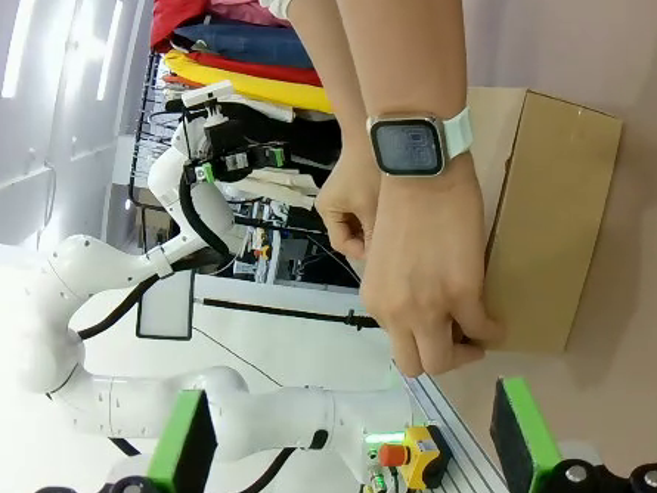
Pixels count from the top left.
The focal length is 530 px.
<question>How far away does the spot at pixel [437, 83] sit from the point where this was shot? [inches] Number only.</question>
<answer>11.3</answer>
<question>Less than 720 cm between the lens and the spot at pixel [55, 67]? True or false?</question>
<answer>True</answer>
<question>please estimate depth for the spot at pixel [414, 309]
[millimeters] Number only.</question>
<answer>332</answer>
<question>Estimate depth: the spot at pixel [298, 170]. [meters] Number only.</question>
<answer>1.991</answer>
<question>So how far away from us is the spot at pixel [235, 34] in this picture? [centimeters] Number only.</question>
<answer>179.2</answer>
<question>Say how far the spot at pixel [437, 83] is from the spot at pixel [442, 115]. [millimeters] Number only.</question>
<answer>19</answer>
